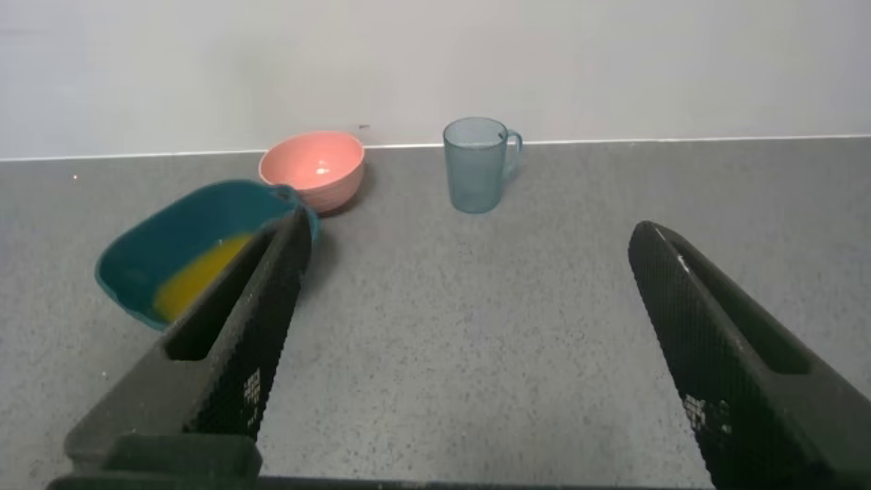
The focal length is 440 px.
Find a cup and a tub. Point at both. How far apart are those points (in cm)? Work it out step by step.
Cup: pixel (477, 165), depth ≈ 56.4 cm
Tub: pixel (136, 252), depth ≈ 52.1 cm
Difference across the image ≈ 42.3 cm
Depth difference = 56.4 − 52.1 = 4.3 cm
Total distance = √(difference across the image² + depth difference²) = √(42.3² + 4.3²) = 42.5 cm
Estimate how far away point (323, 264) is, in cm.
57.1
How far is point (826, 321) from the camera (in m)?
0.461
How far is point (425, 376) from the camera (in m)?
0.447
